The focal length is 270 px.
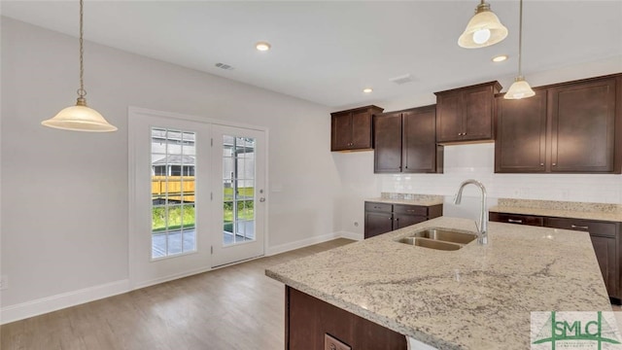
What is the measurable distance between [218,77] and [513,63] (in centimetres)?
383

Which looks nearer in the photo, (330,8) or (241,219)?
(330,8)

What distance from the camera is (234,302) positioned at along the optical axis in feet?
9.47

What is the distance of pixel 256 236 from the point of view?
14.4ft

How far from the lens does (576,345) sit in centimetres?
73

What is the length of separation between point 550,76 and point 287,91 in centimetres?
366

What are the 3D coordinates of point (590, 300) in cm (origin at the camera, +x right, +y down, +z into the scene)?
(98, 44, 96)

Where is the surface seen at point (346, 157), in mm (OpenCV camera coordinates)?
(761, -365, 5891)

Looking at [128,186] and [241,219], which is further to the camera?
[241,219]

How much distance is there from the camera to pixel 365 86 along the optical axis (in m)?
4.34

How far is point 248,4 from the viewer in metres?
2.25

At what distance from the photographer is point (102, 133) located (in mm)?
2955

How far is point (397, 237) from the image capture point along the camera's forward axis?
76.4 inches

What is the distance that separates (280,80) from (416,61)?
1.86m

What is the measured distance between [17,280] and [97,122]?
6.48 ft

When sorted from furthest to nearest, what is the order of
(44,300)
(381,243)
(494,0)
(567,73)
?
(567,73) → (44,300) → (494,0) → (381,243)

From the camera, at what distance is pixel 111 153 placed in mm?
3021

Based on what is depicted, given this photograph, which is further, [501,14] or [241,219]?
[241,219]

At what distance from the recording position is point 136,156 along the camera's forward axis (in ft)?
10.4

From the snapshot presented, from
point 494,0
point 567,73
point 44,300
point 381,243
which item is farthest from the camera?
point 567,73

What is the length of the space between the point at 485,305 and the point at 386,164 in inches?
161

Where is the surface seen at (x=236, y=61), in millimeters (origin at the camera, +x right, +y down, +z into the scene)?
(-910, -1385, 3361)

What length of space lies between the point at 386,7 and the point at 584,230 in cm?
308
